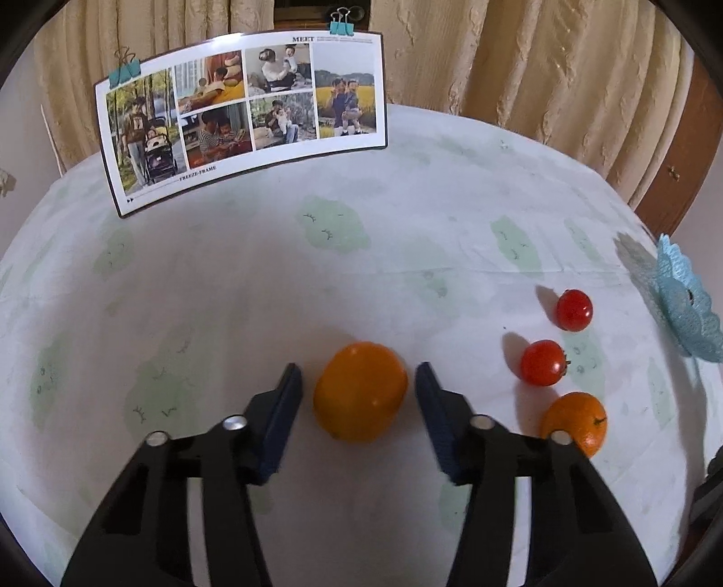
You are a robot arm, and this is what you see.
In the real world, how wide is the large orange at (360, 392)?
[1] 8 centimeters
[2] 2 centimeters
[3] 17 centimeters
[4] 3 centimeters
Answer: 4
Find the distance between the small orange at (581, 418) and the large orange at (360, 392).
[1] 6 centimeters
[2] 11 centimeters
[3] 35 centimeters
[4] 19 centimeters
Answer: 2
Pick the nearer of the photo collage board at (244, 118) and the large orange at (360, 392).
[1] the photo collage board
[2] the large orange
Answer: 2
